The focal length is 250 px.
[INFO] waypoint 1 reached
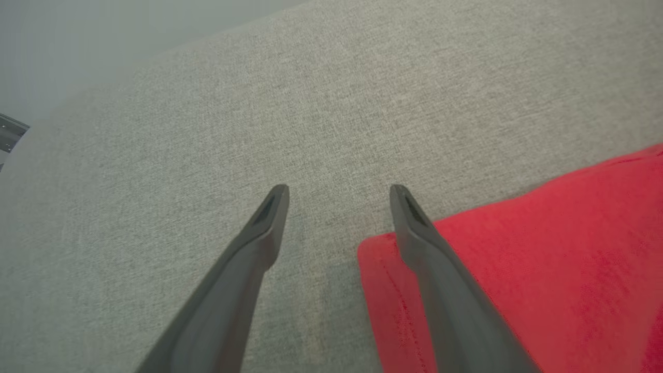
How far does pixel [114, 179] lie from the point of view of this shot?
16.6 cm
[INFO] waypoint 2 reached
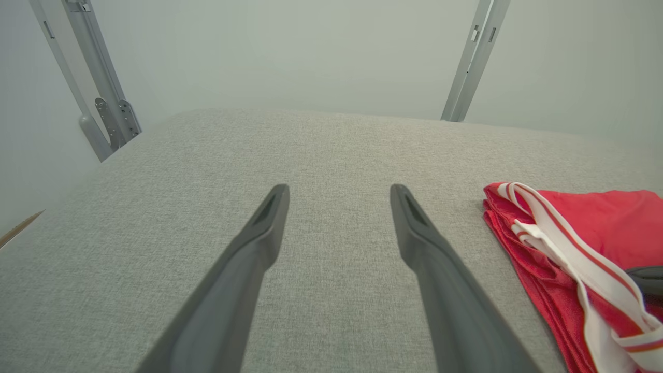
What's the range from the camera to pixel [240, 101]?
75.5 cm
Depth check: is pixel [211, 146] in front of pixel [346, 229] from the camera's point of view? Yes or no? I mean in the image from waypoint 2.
No
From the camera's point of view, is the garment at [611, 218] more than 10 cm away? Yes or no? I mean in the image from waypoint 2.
Yes
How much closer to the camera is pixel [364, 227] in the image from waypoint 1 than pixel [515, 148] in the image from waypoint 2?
24.3 cm
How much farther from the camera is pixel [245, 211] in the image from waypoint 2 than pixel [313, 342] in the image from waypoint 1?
12.8 cm
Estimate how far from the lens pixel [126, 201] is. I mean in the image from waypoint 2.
24.8 cm
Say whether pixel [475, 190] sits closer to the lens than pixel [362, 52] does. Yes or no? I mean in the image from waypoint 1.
Yes
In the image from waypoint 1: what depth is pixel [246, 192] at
14.4 cm
